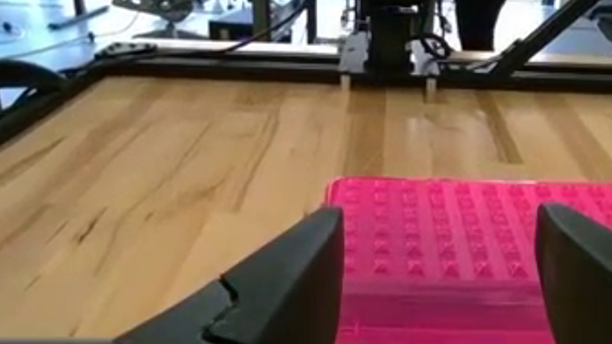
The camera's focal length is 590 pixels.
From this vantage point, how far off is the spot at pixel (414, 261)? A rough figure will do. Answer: 12in.
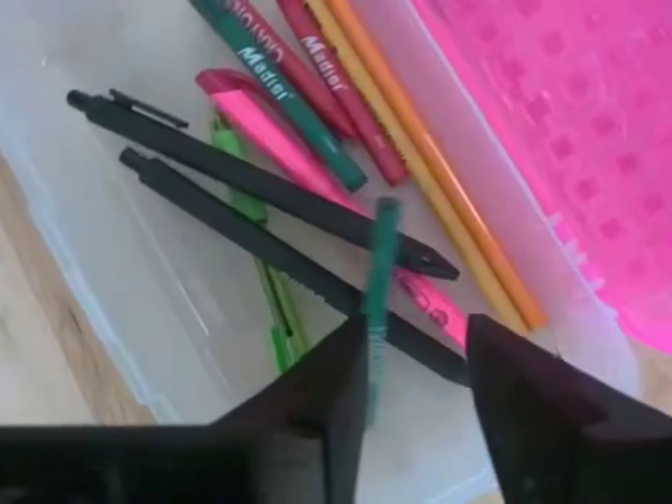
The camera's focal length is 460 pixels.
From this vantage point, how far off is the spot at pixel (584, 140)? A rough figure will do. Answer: 6in.
